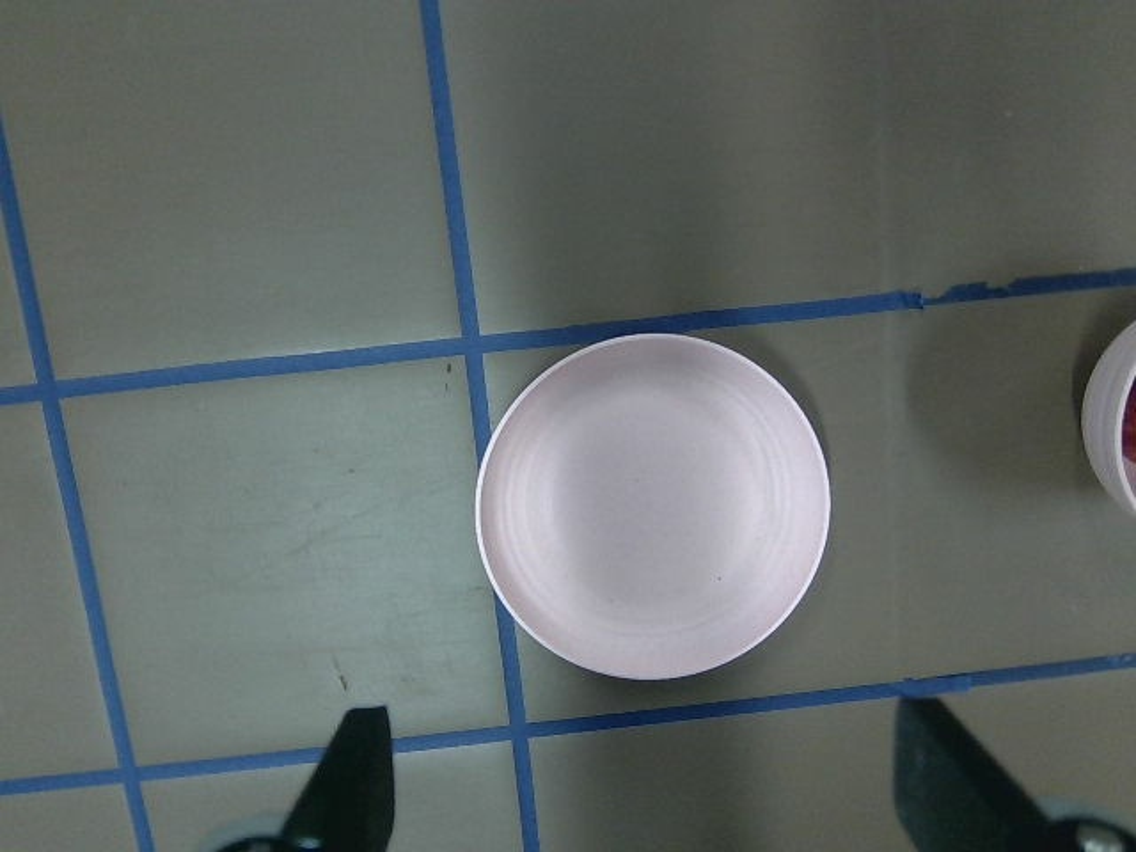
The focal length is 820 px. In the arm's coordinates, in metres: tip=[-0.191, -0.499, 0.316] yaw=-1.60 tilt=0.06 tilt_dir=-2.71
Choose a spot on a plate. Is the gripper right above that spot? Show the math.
Plate: at (652, 480)
Spot straight below the gripper: (578, 438)
Error right in the picture ≈ 0.044 m
Error up in the picture ≈ -0.025 m
Picture right, in the arm's axes = (cos(yaw), sin(yaw)) = (cos(-1.60), sin(-1.60)) = (-0.029, -1.000)
Picture up, in the arm's axes = (-sin(yaw), cos(yaw)) = (1.000, -0.029)
Move = error right * picture right + error up * picture up = 0.044 * (-0.029, -1.000) + (-0.025) * (1.000, -0.029) = (-0.026, -0.043) m
Target = tip + move = (-0.191, -0.499) + (-0.026, -0.043) = (-0.217, -0.542) m
Distance to move = sqrt((-0.026)^2 + (-0.043)^2) = 0.050 m
Lined up (within 0.02 m)? 0.050 >= 0.02, so no
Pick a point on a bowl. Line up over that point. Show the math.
Bowl: at (1106, 409)
Spot straight below the gripper: (578, 438)
Error right in the picture ≈ 0.286 m
Error up in the picture ≈ 0.020 m
Picture right, in the arm's axes = (cos(yaw), sin(yaw)) = (cos(-1.60), sin(-1.60)) = (-0.029, -1.000)
Picture up, in the arm's axes = (-sin(yaw), cos(yaw)) = (1.000, -0.029)
Move = error right * picture right + error up * picture up = 0.286 * (-0.029, -1.000) + 0.020 * (1.000, -0.029) = (0.012, -0.287) m
Target = tip + move = (-0.191, -0.499) + (0.012, -0.287) = (-0.179, -0.786) m
Distance to move = sqrt(0.012^2 + (-0.287)^2) = 0.287 m
Lined up before moving (within 0.02 m)? 0.287 >= 0.02, so no
